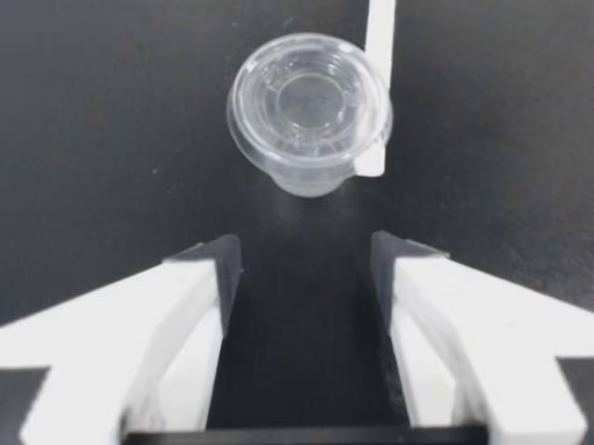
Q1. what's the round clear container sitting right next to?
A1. a thin white strip

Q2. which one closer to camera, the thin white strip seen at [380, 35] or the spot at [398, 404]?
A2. the spot at [398, 404]

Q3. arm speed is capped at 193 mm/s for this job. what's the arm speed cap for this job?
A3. the arm speed is capped at 193 mm/s.

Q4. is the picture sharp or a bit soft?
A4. a bit soft and blurry

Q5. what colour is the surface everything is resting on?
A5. the surface is a very dark grey, close to black.

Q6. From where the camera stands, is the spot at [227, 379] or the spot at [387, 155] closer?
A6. the spot at [227, 379]

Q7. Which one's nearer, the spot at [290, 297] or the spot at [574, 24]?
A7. the spot at [290, 297]

